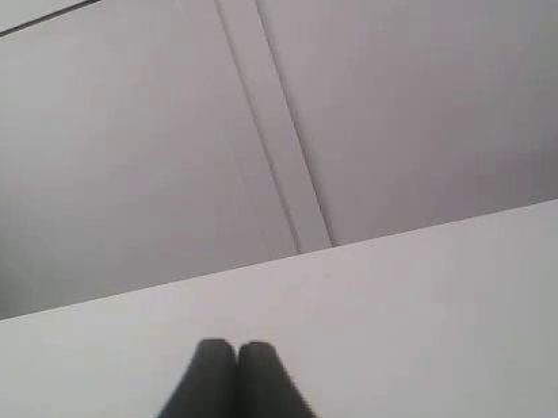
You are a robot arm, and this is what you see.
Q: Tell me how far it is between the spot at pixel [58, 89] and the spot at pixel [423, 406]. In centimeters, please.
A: around 89.2 cm
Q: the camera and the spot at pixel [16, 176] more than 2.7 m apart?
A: no
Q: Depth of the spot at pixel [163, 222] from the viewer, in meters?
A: around 1.175 m
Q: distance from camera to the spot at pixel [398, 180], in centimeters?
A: around 104.1 cm
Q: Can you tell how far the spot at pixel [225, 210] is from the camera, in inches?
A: around 44.9 in
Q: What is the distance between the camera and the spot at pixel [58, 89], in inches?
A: around 43.8 in
